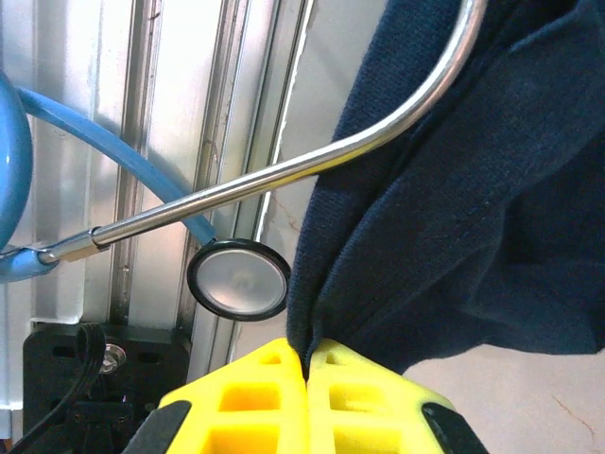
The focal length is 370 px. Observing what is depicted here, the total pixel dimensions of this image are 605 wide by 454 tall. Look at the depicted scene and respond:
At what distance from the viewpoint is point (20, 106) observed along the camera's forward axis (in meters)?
0.115

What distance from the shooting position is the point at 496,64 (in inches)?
3.93

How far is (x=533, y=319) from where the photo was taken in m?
0.183

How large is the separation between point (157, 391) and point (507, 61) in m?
0.199

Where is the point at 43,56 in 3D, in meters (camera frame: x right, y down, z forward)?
(-0.088, -0.058, 0.126)

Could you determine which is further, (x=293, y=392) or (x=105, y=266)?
(x=105, y=266)

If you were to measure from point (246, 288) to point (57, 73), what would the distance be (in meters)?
0.107

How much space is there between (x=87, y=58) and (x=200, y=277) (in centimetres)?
9.1

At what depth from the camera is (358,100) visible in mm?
84

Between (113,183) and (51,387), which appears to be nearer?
(113,183)

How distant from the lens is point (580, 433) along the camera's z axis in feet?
0.857

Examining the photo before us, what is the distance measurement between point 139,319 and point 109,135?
0.086 m

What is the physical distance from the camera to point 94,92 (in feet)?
0.436

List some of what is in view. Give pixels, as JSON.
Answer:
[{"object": "metal tube", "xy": [312, 168]}]

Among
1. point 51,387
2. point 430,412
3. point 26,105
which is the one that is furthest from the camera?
point 51,387

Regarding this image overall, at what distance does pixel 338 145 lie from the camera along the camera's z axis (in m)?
0.085

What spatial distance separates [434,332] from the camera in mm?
169

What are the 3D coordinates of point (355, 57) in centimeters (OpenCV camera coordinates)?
(2.2, -6.7, 14.6)
